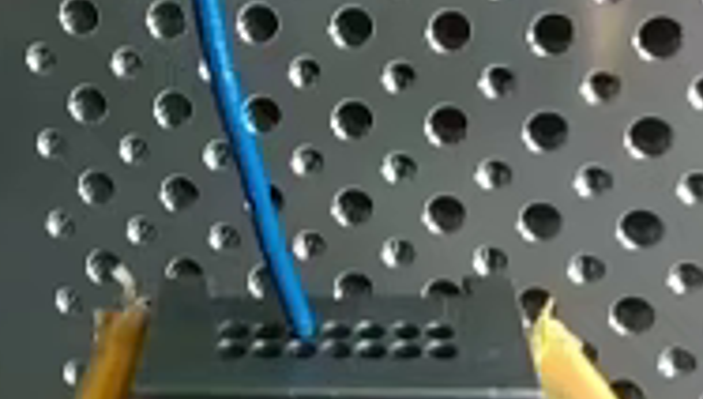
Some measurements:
please estimate depth for the grey connector at (328, 370)
Answer:
The estimated depth of the grey connector at (328, 370) from the camera is 11.1 cm.
Which is nearer to the camera, would you say: the spot at (317, 397) or the spot at (167, 193)?
Answer:
Between the spot at (317, 397) and the spot at (167, 193), the lens is nearest to the spot at (317, 397).
Would you say the spot at (422, 77) sits under 12 cm away from the camera? True or false?
Answer:
false
